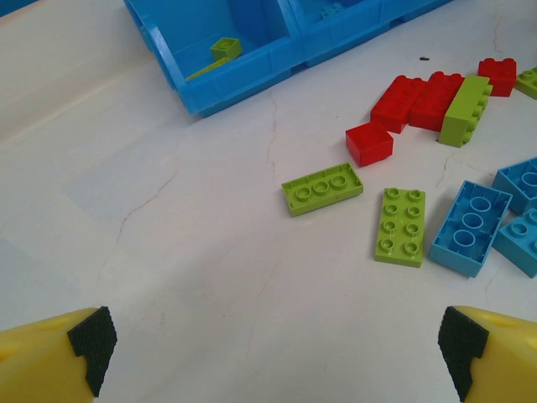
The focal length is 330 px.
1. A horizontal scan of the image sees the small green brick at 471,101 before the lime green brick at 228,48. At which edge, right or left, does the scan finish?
Left.
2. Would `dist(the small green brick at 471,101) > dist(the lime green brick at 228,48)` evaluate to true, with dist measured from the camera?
No.
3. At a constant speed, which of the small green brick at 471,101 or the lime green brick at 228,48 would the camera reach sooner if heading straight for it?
The small green brick.
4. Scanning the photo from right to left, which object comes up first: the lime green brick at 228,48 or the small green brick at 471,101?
The small green brick.
